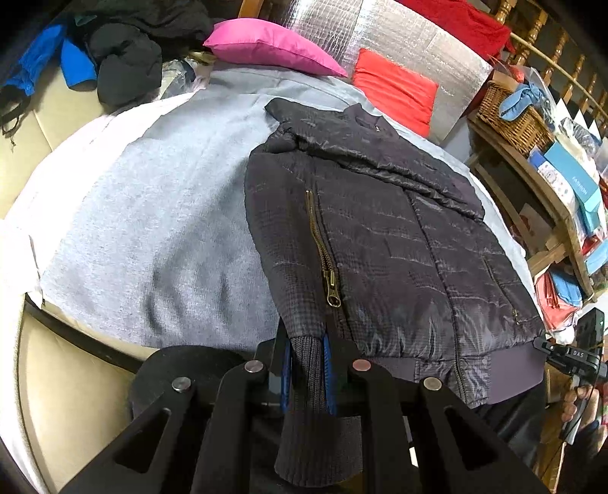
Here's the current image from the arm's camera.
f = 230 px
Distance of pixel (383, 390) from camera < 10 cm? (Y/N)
Y.
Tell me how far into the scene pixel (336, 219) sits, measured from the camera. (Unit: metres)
0.261 m.
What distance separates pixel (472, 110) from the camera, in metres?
0.774 m.
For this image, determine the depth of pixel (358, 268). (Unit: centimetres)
22.7 cm.
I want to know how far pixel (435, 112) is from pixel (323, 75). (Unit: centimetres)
72.1 cm.
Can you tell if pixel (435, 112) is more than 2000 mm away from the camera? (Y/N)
N.
